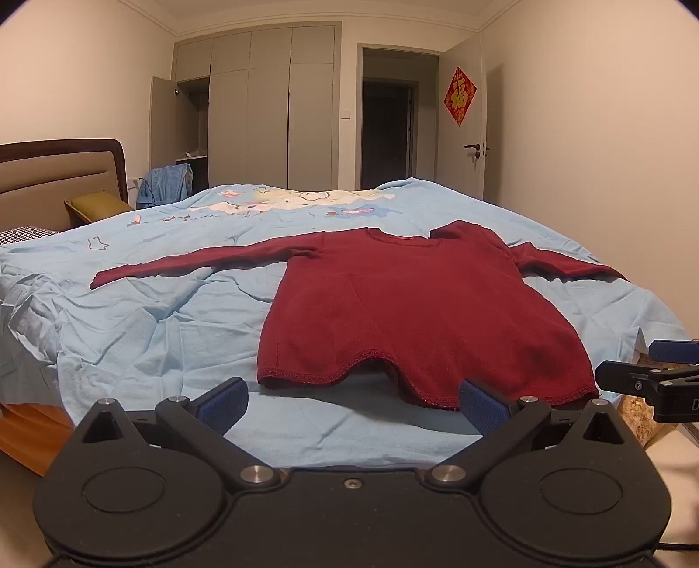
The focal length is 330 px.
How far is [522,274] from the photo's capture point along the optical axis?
0.536 metres

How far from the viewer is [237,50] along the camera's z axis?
2.413 metres

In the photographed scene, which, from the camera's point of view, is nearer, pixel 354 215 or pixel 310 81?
pixel 354 215

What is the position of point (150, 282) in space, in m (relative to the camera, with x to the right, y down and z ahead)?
(-0.304, -0.026, 0.423)

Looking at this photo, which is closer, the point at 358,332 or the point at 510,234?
the point at 358,332

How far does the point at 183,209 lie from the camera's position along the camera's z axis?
1.314m

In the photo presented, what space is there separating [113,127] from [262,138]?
1.447 metres

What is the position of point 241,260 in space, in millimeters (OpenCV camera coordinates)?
(-195, -70, 542)

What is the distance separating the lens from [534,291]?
427 mm

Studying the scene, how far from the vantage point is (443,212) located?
1057 mm

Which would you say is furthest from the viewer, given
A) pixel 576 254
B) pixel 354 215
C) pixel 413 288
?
pixel 354 215

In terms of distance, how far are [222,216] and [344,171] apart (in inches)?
85.30

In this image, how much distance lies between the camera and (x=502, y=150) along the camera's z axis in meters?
2.475

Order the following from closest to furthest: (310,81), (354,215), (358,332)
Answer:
(358,332)
(354,215)
(310,81)

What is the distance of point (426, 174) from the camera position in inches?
162.96

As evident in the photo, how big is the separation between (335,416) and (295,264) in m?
0.326

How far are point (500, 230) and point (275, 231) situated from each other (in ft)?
2.009

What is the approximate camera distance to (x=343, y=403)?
281mm

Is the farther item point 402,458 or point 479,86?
point 479,86

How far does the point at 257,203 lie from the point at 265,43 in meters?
2.304

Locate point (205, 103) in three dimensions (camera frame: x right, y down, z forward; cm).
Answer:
(-174.6, -230.9, 304.3)

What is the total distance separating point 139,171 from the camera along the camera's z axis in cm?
229.9

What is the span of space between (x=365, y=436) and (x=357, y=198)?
134.7 centimetres
